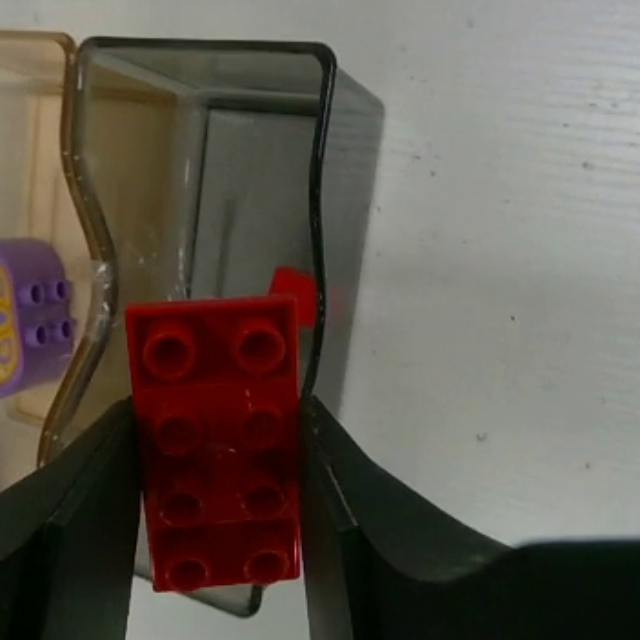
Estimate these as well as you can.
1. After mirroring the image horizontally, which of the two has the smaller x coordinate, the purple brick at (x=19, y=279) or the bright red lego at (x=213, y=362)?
The bright red lego
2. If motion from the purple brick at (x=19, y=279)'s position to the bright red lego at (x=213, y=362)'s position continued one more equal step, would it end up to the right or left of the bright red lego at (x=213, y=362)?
Right
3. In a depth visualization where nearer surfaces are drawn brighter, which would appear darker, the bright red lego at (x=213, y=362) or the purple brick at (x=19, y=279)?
The purple brick
